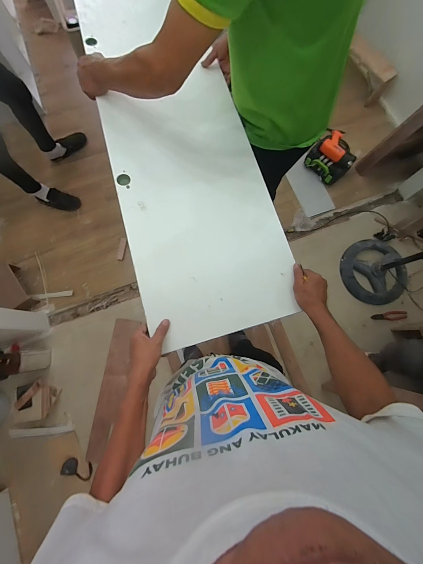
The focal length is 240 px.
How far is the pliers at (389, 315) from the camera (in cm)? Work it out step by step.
Opposite edges: (371, 316), (407, 315)
Real size across the line of sight ≈ 22.5 cm
Size in the image = √((407 − 371)² + (316 − 315)²) = 36 px
Distance = focal length × real size ÷ size in the image = 240 × 22.5 ÷ 36 = 150.0 cm
